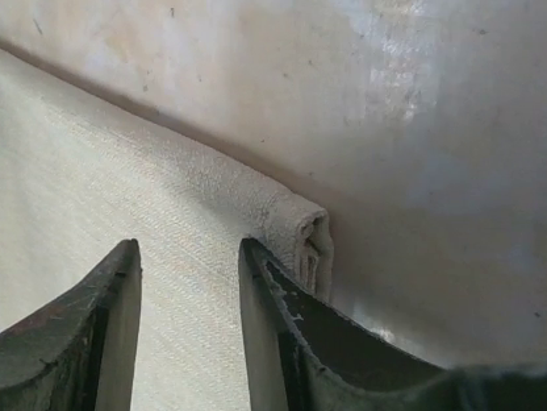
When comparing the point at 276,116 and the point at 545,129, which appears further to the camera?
the point at 276,116

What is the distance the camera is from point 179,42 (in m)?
0.142

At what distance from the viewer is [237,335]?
171 millimetres

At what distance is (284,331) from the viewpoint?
0.089 metres

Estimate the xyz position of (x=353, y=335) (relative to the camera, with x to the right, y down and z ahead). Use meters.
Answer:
(0.012, 0.020, 0.090)

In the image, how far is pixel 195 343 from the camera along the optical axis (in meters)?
0.192

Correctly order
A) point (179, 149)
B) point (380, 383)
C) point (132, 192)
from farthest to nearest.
point (132, 192), point (179, 149), point (380, 383)

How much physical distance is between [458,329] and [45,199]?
7.56 inches

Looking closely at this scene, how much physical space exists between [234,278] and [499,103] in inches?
3.50

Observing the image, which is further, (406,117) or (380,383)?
(406,117)

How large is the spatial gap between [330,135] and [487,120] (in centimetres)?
3.3

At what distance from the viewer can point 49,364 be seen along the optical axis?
7.0cm

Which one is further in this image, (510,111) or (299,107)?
(299,107)

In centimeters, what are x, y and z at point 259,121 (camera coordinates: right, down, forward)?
(-0.4, -2.0, 13.2)

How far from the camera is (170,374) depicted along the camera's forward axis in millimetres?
217

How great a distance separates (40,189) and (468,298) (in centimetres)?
19.6

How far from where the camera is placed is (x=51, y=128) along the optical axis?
0.682 ft

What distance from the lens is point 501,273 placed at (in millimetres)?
105

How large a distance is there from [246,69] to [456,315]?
6.8 cm

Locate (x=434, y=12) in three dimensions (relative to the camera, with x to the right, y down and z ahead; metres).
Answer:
(0.026, -0.031, 0.094)

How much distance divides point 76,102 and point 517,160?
0.145 meters

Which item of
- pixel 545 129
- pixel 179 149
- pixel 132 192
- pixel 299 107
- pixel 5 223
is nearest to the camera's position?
pixel 545 129

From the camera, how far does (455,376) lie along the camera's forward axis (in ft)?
0.121
